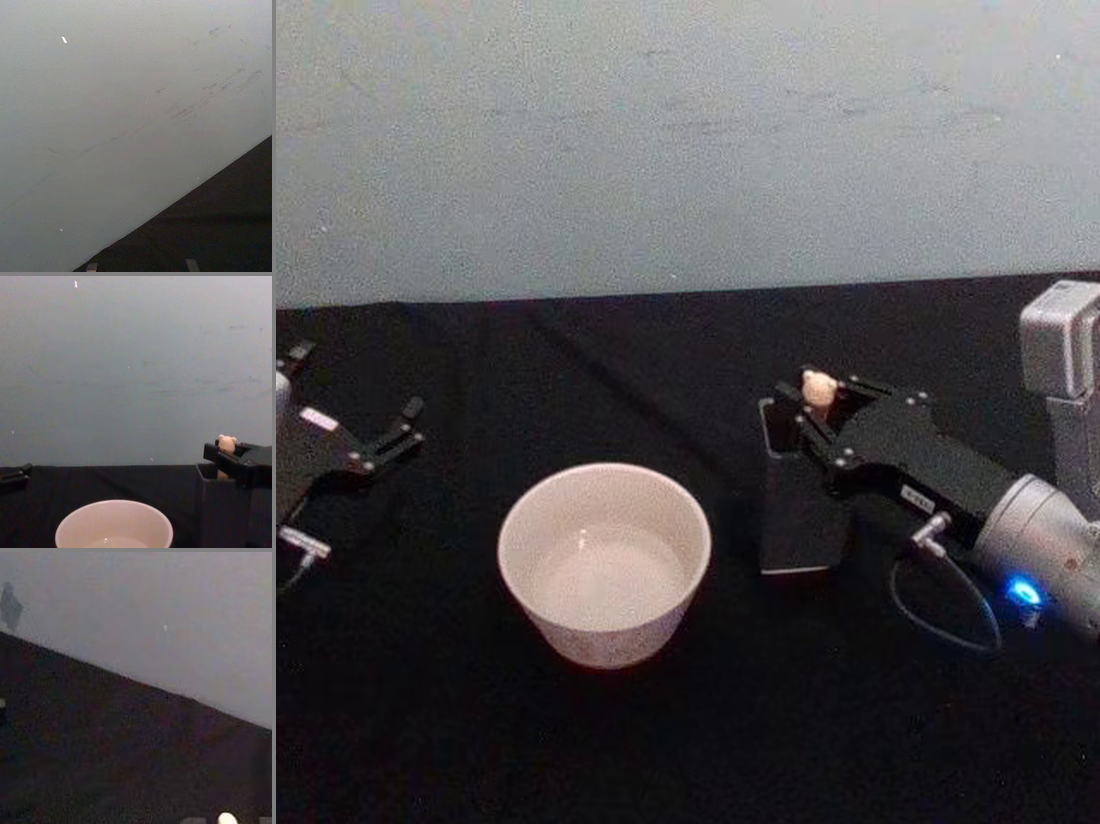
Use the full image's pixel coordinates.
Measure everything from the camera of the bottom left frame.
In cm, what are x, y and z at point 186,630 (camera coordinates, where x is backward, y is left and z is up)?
(-58.9, -5.5, 6.2)

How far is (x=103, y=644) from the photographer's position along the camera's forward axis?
0.71 metres

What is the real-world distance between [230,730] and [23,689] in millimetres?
272

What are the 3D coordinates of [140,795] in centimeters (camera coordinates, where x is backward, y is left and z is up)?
(-46.0, -0.5, -8.7)

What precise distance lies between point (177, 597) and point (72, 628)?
0.21 meters

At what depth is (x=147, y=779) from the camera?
479mm

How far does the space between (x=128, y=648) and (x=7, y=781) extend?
237 mm

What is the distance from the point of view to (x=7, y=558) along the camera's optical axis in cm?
81.6

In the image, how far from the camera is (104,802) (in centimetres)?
45.8

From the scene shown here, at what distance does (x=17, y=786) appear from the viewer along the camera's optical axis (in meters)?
0.49

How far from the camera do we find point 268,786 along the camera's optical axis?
0.45 m

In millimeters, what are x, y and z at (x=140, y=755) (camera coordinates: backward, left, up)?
(-516, -5, -62)

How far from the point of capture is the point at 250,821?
0.41 meters

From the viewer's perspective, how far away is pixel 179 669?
0.62 meters

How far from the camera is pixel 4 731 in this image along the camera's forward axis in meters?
0.59
